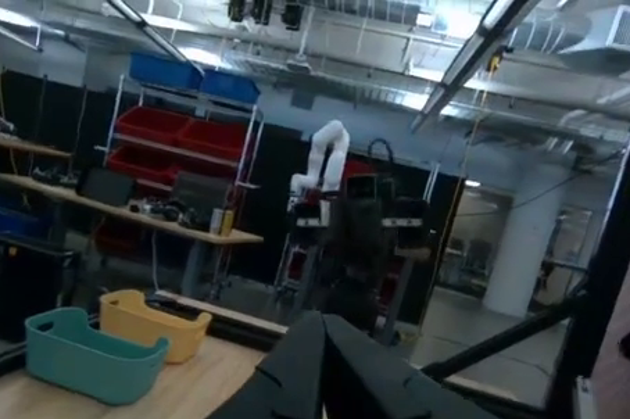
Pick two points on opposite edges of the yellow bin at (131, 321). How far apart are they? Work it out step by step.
Physical size ≈ 14.8 cm
Edge pixels: (100, 310), (200, 341)
Size in pixels = √((200 - 100)² + (341 - 310)²) = 105 px
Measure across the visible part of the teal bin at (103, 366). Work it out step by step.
Physical size ≈ 15.0 cm
Edge pixels: (27, 333), (155, 378)
Size in pixels = √((155 - 27)² + (378 - 333)²) = 136 px
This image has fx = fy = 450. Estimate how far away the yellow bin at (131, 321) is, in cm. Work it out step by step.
Depth = focal length × physical size / size in pixels = 450 × 14.8 / 105 = 63.4 cm
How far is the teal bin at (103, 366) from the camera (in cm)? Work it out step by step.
Depth = focal length × physical size / size in pixels = 450 × 15.0 / 136 = 49.6 cm
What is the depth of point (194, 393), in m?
0.57
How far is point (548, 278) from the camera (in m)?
3.81
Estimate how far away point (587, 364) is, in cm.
69.9
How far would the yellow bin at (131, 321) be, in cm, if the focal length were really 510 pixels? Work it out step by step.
Depth = focal length × physical size / size in pixels = 510 × 14.8 / 105 = 71.9 cm
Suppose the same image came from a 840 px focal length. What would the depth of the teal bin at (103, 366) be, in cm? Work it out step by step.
Depth = focal length × physical size / size in pixels = 840 × 15.0 / 136 = 92.6 cm
